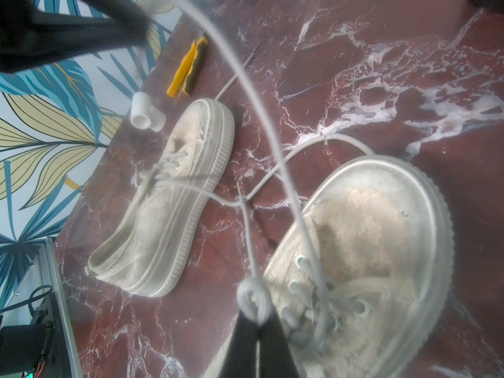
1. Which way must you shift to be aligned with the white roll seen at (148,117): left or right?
left
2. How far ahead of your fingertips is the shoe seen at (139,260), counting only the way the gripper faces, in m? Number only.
0.112
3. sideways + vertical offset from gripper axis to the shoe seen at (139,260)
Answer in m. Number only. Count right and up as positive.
(-0.125, -0.078)
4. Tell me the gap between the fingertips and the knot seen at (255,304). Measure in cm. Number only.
0.6
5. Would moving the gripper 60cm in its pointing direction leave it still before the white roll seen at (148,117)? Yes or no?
no
